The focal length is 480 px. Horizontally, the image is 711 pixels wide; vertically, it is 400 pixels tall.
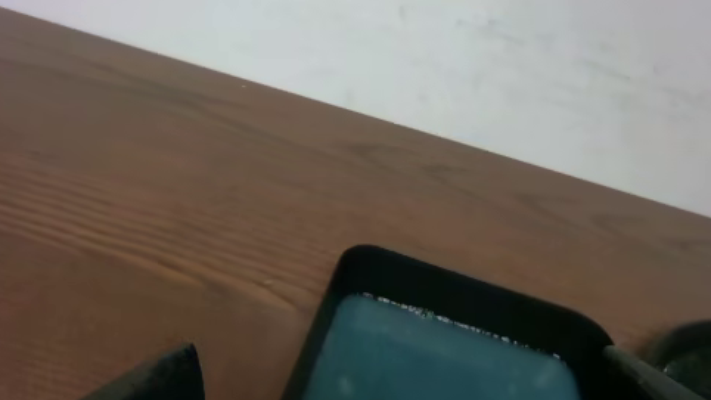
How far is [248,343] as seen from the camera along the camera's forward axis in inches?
11.11

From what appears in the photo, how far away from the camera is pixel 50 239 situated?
31.2cm

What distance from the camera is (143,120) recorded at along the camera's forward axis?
0.452m

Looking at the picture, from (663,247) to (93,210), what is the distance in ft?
1.785

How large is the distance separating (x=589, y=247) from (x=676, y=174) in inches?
8.83

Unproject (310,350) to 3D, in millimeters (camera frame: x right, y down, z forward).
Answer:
(-24, 82, 265)

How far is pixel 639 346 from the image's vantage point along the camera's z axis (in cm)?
35.8

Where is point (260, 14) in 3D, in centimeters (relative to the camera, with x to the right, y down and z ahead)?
(-10.2, -20.3, 53.3)

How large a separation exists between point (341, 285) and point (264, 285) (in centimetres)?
5.1

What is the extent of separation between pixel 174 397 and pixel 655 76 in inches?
23.45

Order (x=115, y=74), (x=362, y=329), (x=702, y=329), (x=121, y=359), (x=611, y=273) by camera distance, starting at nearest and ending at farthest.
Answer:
(x=121, y=359), (x=362, y=329), (x=702, y=329), (x=611, y=273), (x=115, y=74)

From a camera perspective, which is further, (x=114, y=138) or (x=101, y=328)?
(x=114, y=138)

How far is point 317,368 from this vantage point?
0.271 metres

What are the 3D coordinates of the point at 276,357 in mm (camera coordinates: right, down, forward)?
(-44, 90, 278)

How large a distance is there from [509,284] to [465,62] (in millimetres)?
269

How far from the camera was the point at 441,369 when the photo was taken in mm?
293

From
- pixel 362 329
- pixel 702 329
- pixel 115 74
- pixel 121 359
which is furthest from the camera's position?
pixel 115 74

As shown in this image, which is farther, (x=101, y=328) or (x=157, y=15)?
(x=157, y=15)

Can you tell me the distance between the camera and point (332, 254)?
363 millimetres

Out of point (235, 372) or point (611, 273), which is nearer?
point (235, 372)

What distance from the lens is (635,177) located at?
1.916 feet

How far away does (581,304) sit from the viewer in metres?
0.385

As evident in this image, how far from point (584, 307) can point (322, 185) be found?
0.817ft
